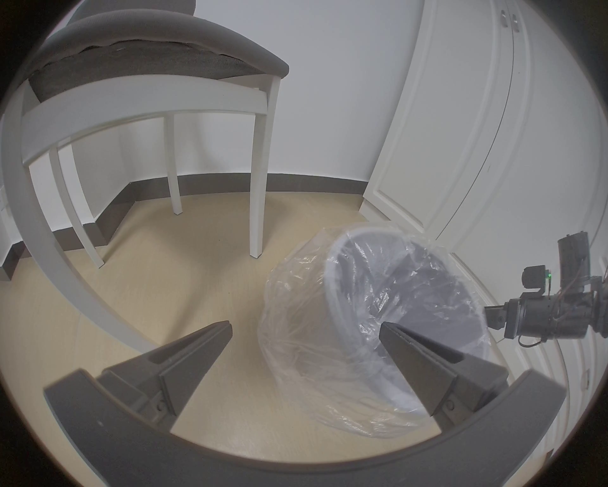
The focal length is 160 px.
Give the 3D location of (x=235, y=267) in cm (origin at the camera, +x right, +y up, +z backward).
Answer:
(-18.1, -6.1, -41.5)

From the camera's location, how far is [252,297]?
362mm

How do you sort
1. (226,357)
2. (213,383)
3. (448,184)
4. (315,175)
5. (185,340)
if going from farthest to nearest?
(315,175) > (448,184) > (226,357) > (213,383) > (185,340)

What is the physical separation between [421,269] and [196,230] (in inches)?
23.43

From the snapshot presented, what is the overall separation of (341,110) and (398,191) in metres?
0.453

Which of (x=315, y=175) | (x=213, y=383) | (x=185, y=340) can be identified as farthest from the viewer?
(x=315, y=175)

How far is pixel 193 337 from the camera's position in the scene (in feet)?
0.212

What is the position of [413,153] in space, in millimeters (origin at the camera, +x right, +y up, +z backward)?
(403, 330, -485)

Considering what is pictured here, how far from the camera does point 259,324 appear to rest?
32.0 cm

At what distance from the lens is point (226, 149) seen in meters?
0.577

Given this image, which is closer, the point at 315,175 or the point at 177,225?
the point at 177,225

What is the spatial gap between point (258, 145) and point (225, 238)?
317 millimetres

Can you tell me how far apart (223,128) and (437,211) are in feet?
2.715

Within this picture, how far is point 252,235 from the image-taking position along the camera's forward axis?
40.6 cm

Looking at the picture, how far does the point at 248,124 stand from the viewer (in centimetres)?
53.7

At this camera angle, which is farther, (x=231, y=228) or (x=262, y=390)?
(x=231, y=228)

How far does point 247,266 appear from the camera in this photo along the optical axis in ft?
1.399

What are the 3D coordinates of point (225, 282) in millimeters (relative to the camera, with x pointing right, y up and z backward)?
(-192, -94, -373)

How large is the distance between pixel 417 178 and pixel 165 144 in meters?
0.844

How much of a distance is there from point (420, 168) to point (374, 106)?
0.449 meters

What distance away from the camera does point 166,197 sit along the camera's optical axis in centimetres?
57.7

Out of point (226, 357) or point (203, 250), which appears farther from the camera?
point (203, 250)

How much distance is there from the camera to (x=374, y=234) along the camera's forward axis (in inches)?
8.65
